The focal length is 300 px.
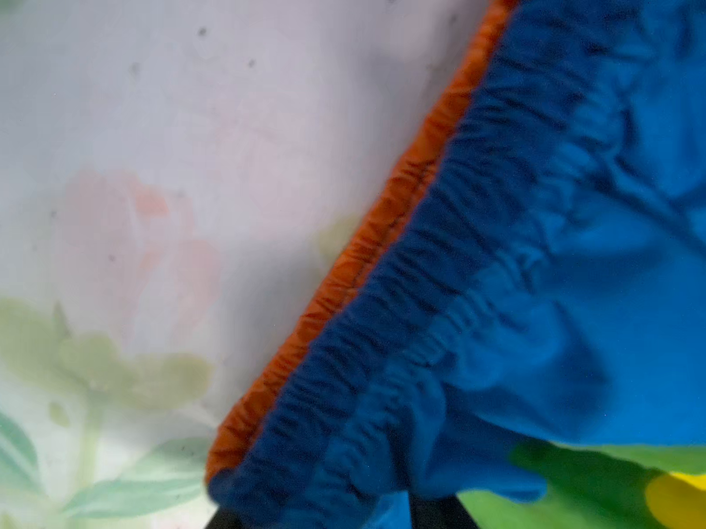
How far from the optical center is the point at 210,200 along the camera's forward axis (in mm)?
68

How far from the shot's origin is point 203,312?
74 millimetres

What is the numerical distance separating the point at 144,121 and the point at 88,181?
17mm

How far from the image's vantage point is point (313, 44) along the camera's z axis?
0.210ft

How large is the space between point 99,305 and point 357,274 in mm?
63

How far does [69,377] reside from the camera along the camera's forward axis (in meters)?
0.07

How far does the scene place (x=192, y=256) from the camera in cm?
7.0

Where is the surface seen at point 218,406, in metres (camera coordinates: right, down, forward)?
(-0.039, 0.038, 0.081)

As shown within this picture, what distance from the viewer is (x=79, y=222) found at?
64mm

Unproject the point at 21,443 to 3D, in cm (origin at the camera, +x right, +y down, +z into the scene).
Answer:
(-9.1, 4.6, 7.4)

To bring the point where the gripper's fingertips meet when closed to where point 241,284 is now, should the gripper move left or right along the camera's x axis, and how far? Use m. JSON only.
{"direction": "left", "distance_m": 0.023}

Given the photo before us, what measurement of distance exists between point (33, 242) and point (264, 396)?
6.2cm

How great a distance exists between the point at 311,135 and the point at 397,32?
0.087 feet

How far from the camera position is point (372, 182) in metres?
0.07

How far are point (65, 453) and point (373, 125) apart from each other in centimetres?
11.7

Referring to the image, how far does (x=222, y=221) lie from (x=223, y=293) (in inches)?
0.67

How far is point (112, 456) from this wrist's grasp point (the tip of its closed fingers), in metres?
0.07

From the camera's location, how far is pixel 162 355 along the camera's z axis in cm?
7.5

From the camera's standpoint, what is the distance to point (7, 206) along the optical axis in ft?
0.20

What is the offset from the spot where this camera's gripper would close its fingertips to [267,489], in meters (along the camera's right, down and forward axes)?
(-0.014, -0.008, -0.026)

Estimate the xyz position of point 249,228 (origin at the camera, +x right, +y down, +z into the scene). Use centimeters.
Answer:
(-2.5, -0.8, 7.1)
